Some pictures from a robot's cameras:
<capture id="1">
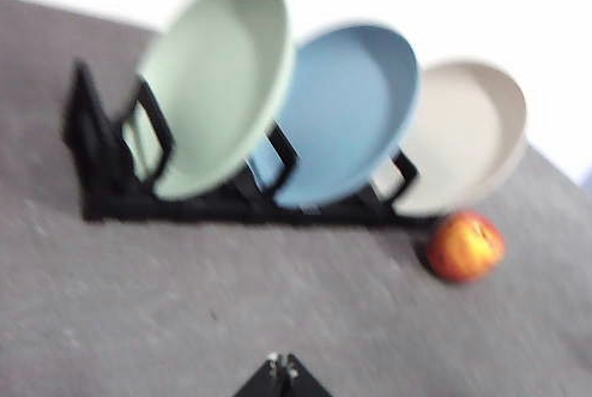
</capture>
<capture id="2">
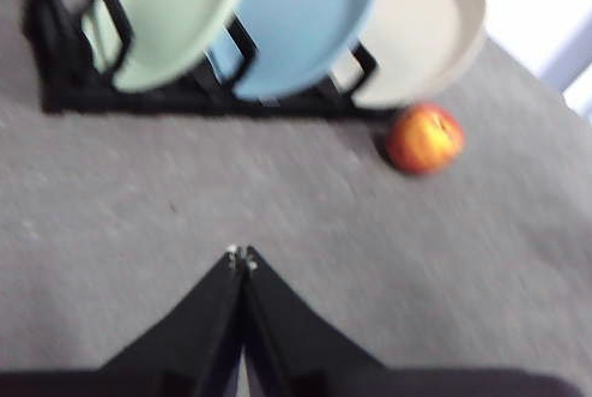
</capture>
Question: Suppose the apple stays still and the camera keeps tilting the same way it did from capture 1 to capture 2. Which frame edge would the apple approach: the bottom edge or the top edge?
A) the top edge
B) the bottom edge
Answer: A)

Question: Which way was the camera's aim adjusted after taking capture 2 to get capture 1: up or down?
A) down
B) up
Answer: B)

